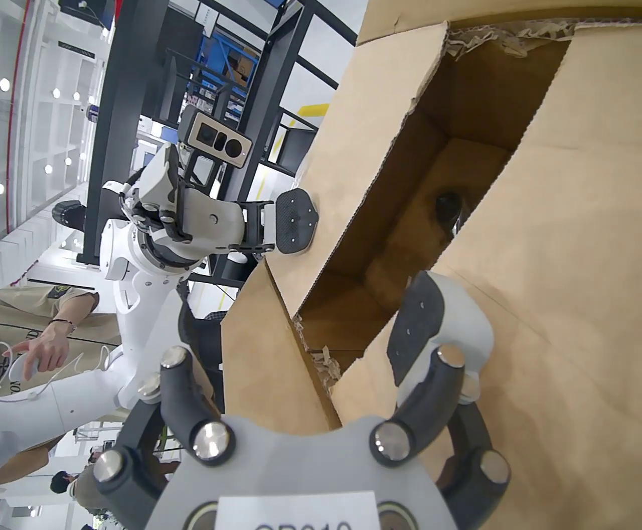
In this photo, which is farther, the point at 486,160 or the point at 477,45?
the point at 486,160

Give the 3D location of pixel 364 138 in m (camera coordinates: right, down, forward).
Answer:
(0.037, -0.093, 0.173)

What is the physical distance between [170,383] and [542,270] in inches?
5.03

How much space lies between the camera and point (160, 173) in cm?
14.3

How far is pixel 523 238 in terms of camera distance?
88 mm

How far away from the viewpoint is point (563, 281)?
0.076m

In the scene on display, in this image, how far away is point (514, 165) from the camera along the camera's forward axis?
0.094 m

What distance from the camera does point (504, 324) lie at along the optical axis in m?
0.089

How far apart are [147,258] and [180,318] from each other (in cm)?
20.7

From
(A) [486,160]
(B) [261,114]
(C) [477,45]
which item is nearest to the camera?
(C) [477,45]

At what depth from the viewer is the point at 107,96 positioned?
449mm

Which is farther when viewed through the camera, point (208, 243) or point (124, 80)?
point (124, 80)

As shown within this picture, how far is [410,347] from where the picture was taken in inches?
3.29

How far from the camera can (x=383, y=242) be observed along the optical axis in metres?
0.335

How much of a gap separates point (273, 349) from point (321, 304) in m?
0.066

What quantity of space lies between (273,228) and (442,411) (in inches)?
7.61

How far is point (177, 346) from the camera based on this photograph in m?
0.081

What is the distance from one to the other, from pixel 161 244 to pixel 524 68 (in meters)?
0.292

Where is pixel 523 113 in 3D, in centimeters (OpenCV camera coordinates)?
(14.9, -10.9, 15.5)

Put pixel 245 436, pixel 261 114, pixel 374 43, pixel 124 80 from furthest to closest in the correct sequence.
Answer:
1. pixel 261 114
2. pixel 124 80
3. pixel 374 43
4. pixel 245 436

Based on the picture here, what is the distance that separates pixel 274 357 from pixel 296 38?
68.9cm

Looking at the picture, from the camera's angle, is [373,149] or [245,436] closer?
[245,436]

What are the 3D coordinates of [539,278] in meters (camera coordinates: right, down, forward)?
(0.081, 0.004, 0.082)
